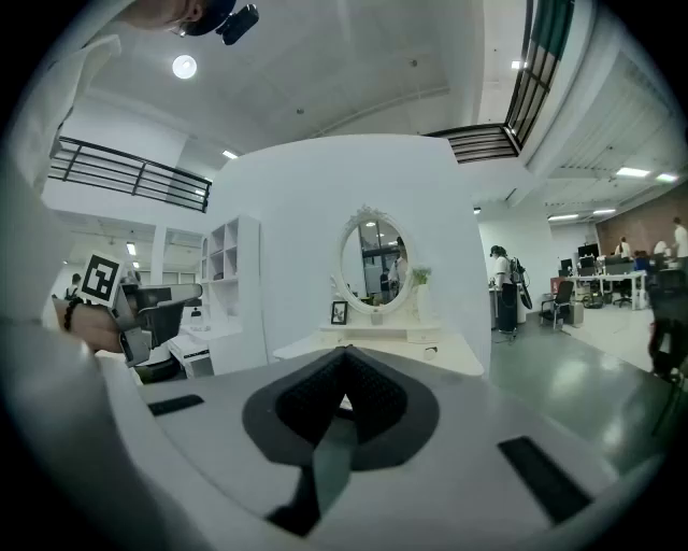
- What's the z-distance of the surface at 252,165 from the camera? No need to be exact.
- 200 centimeters
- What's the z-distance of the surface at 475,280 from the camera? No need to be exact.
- 80 centimeters
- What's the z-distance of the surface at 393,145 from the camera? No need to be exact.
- 106 centimeters
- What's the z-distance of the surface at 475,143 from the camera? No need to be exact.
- 285 centimeters
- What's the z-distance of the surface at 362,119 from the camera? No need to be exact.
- 388 centimeters
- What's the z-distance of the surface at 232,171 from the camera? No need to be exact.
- 232 centimeters
